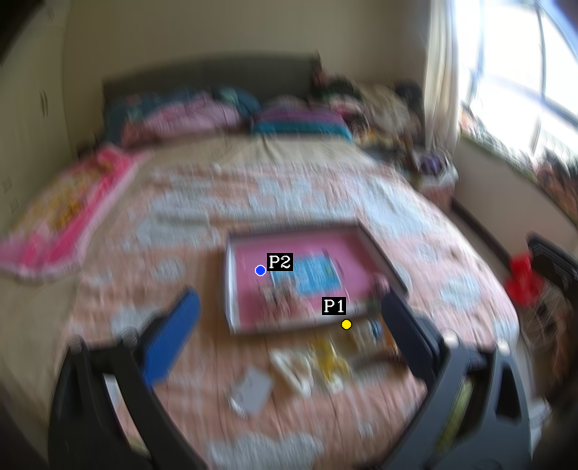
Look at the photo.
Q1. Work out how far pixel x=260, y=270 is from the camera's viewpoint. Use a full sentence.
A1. Pixel x=260, y=270 has a depth from the camera of 42 centimeters.

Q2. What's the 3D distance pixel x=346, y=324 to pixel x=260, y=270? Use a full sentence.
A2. Taking depth into account, pixel x=346, y=324 and pixel x=260, y=270 are 19 centimeters apart.

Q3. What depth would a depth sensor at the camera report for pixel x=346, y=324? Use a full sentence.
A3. The estimated depth of pixel x=346, y=324 from the camera is 34 centimeters.

